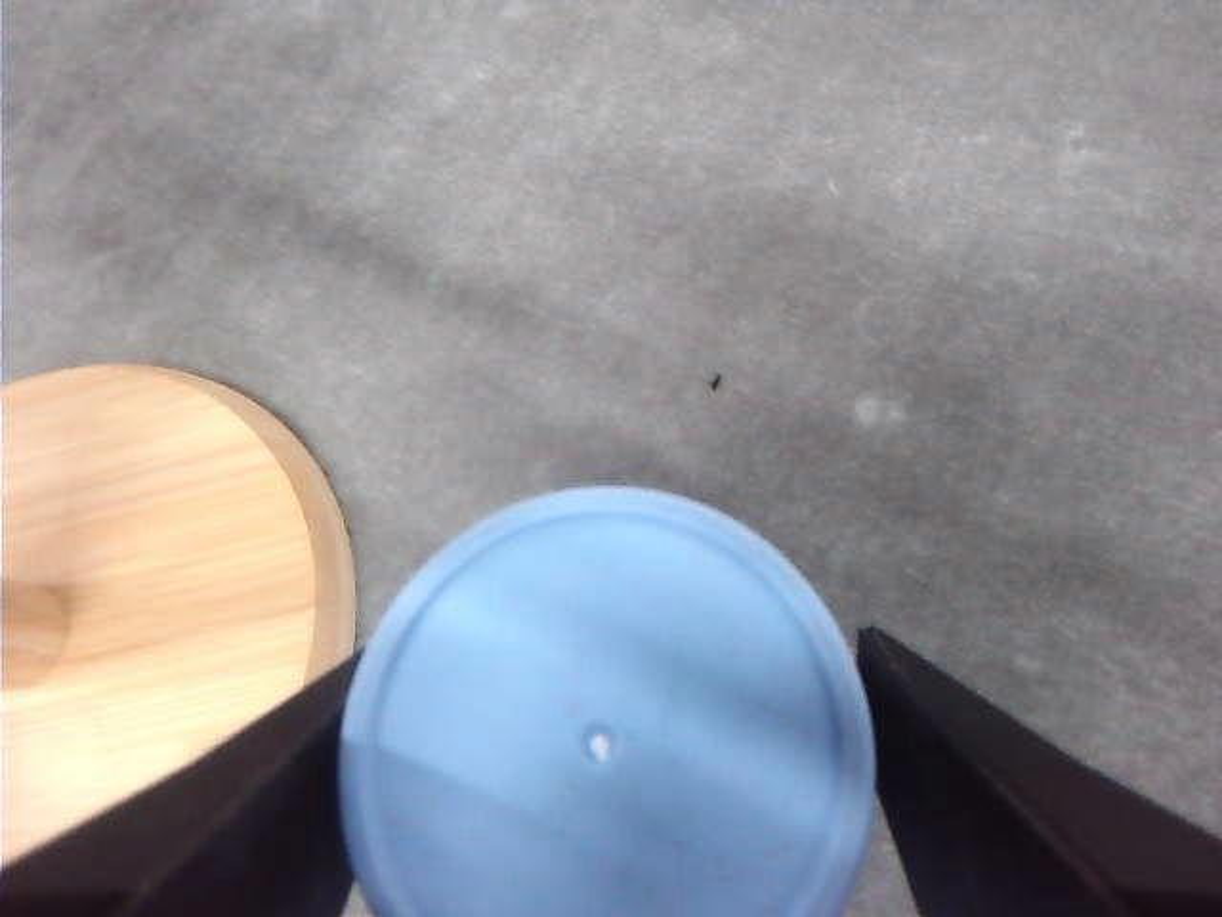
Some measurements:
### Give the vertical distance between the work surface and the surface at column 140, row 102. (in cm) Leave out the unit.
0.0

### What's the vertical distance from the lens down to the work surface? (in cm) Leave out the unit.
20.1

